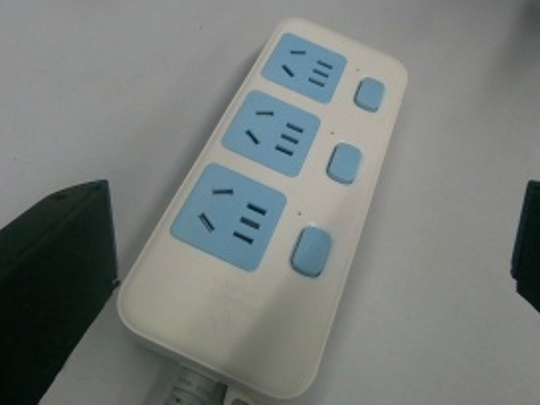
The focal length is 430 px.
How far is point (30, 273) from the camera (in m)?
0.07
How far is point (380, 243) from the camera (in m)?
0.20
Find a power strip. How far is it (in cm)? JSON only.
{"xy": [232, 287], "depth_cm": 14.8}
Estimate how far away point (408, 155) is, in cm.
22.6
